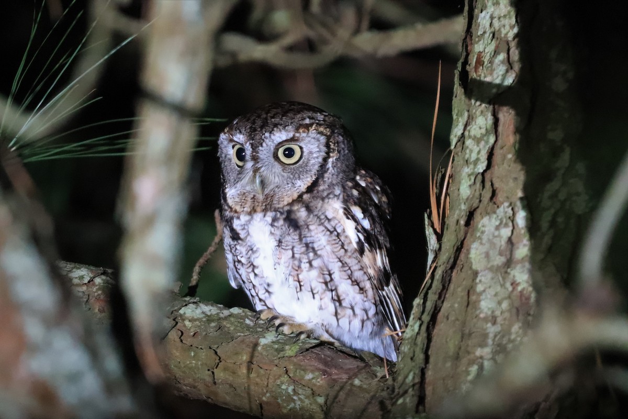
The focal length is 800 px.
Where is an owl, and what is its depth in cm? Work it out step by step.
Position in the image: (308, 228)
Opposite edges: (255, 111), (391, 360)
Span in the image = √((391 - 255)² + (360 - 111)²) = 284 px
True span ≈ 19.0 cm
Depth = focal length × true span / span in the image = 800 × 19.0 / 284 = 53.5 cm
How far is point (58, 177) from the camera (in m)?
0.72
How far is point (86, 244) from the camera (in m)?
0.72
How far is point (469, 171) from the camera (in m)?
0.38
